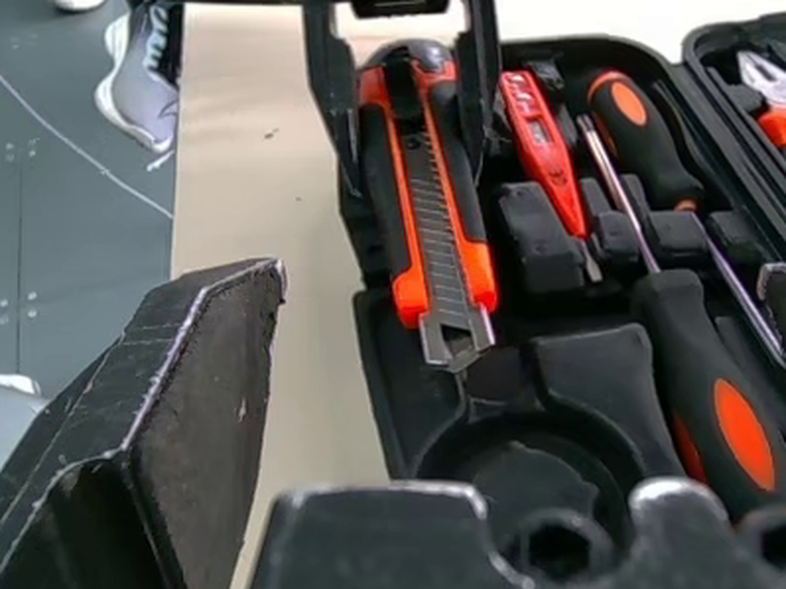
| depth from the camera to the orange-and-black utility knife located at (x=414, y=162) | 247mm |
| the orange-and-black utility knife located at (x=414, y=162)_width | 31mm |
